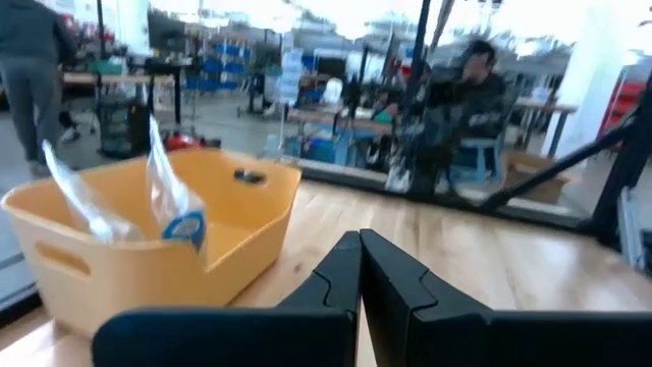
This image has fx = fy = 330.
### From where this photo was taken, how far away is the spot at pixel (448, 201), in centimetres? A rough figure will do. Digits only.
74

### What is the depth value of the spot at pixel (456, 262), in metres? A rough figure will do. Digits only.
0.51

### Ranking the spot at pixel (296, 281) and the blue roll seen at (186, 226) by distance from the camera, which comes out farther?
spot at pixel (296, 281)

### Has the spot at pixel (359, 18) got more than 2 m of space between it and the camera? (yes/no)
yes

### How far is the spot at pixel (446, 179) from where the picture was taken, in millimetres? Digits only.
746

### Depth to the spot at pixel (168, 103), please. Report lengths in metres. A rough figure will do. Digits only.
4.70

